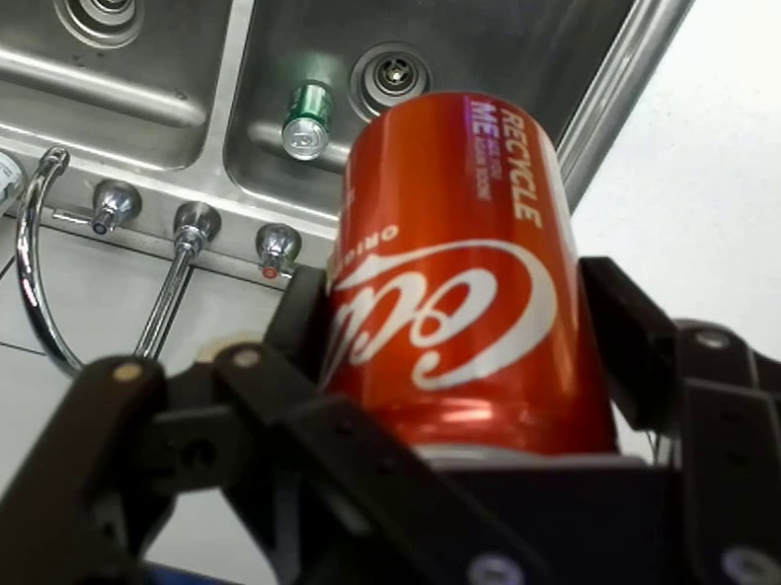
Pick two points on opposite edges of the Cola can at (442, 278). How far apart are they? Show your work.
True span ≈ 5.1 cm
Edge pixels: (329, 288), (576, 268)
Apparent span = √((576 − 329)² + (288 − 268)²) = 248 px
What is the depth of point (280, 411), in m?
0.102
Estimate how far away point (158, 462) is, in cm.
11.4
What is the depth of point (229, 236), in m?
0.901
